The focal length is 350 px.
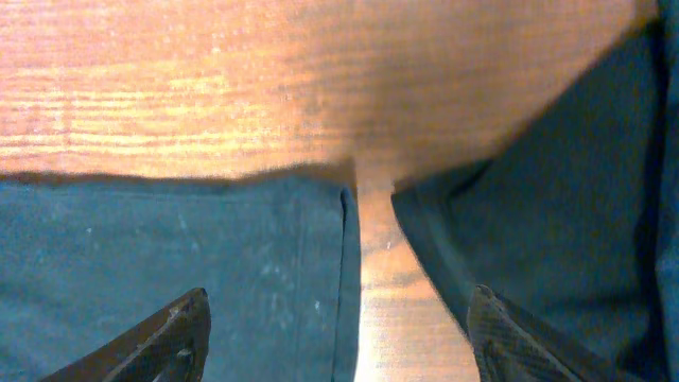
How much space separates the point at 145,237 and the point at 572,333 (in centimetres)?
22.9

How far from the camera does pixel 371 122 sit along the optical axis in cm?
18.3

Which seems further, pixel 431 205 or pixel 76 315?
pixel 76 315

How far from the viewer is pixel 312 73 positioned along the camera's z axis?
18.5 centimetres

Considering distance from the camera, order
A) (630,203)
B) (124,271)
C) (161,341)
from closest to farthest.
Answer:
1. (161,341)
2. (630,203)
3. (124,271)

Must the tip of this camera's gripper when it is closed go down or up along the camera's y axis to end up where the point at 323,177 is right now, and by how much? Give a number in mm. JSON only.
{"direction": "up", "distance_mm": 41}

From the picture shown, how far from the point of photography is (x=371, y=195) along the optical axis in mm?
183

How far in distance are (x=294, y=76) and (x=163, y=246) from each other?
11.8 centimetres

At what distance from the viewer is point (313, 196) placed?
0.183 meters

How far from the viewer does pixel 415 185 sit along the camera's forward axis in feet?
0.562

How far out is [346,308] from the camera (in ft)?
0.600

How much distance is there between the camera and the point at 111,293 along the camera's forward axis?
0.192 meters

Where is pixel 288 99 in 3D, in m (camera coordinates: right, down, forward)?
(-0.026, -0.049, 0.186)

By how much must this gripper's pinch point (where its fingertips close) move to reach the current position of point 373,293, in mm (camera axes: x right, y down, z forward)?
(20, 20, 88)

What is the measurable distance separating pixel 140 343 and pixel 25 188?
0.639 ft

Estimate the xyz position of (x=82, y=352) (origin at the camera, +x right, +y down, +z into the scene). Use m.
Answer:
(-0.144, 0.093, 0.193)

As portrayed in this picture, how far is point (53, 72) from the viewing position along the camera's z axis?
7.66 inches

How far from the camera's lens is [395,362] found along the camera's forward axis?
18.2 cm

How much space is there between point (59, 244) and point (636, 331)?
30.7 centimetres

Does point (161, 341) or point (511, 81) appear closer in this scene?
point (161, 341)

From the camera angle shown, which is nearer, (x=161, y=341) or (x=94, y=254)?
(x=161, y=341)

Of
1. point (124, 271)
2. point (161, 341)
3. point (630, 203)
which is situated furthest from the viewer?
point (124, 271)

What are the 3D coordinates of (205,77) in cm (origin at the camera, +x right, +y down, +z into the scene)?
(-7.2, -6.1, 18.9)

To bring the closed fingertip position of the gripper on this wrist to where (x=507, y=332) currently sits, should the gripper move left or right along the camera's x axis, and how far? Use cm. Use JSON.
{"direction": "right", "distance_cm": 3.7}

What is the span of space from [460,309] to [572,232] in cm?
6.7

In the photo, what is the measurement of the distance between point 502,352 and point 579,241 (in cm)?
12.3

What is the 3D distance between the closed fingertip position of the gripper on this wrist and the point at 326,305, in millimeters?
92
